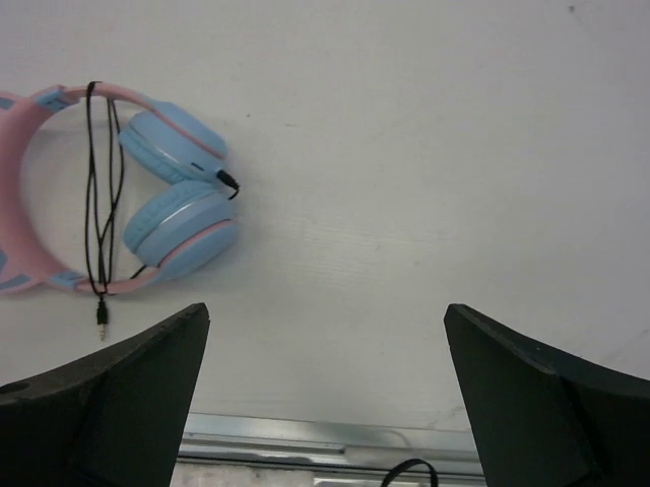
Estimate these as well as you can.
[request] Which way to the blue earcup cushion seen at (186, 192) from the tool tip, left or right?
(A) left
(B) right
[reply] (A)
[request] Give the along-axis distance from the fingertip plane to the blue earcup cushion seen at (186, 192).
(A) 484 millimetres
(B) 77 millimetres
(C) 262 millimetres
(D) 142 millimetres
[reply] (D)
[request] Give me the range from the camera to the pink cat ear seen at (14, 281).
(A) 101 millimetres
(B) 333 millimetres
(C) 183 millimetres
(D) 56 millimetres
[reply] (B)
